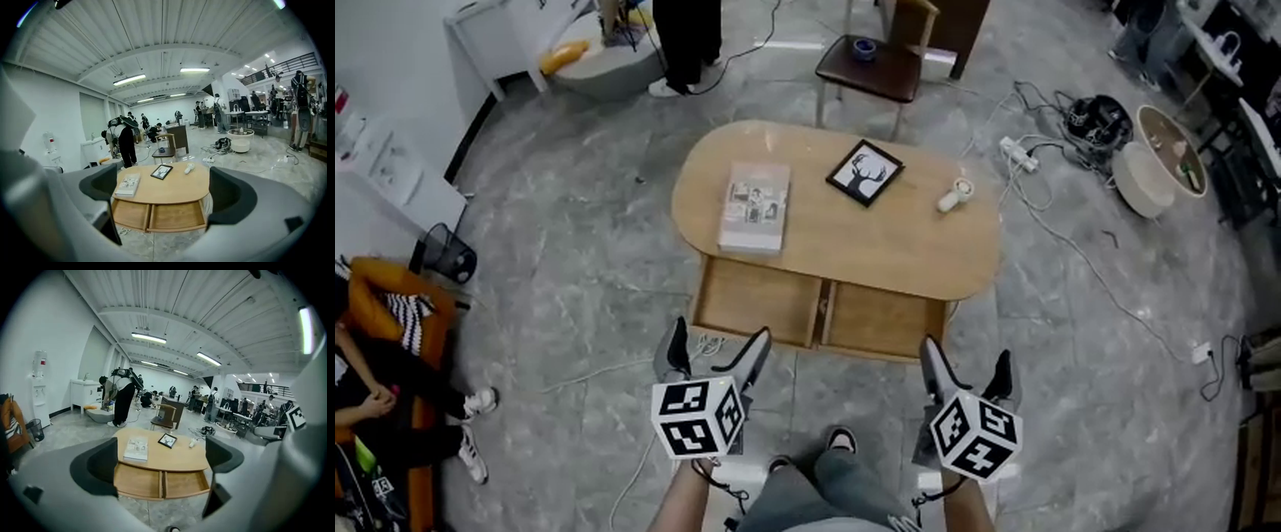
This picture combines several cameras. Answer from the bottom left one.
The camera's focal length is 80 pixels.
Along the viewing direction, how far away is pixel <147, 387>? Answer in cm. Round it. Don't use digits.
Four hundred fifty centimetres
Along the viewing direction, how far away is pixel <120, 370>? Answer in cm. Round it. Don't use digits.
One hundred twenty-nine centimetres
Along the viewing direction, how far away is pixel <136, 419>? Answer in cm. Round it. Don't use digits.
Two hundred one centimetres
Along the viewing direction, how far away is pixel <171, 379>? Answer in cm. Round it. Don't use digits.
Four hundred sixty-seven centimetres
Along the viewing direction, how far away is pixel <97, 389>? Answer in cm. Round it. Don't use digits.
One hundred eighty-eight centimetres
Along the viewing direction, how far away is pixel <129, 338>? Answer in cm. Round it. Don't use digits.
Two hundred sixty-four centimetres
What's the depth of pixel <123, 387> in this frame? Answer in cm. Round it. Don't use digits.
One hundred twenty-eight centimetres
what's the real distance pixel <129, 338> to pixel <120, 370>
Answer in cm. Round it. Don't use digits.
Two hundred fifty-nine centimetres
